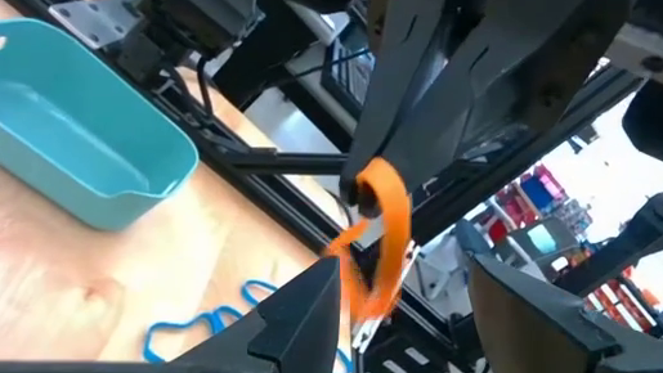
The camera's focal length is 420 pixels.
Operator: For my depth test, please say which of the point at (138,75) and the point at (330,281) is the farther object.
Robot: point at (138,75)
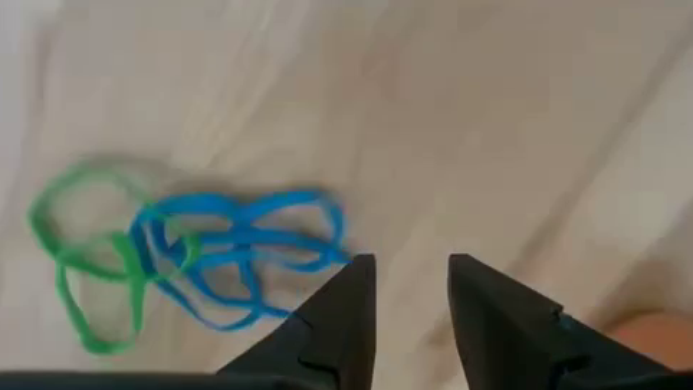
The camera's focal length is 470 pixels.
Operator: For my depth test, please say which of the point at (618,12) and the point at (30,159) is the farther object.
Robot: point at (30,159)
